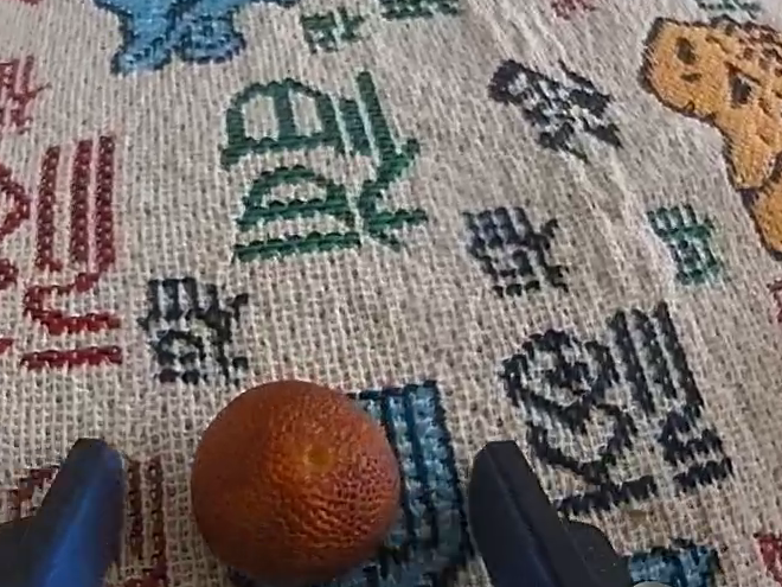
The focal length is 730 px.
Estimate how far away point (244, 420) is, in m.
0.104
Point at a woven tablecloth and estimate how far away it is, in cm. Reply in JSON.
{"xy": [322, 147], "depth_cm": 16.7}
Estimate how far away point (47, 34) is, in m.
0.196
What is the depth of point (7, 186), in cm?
16.3
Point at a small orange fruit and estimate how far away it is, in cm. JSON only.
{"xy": [295, 482], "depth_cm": 9.7}
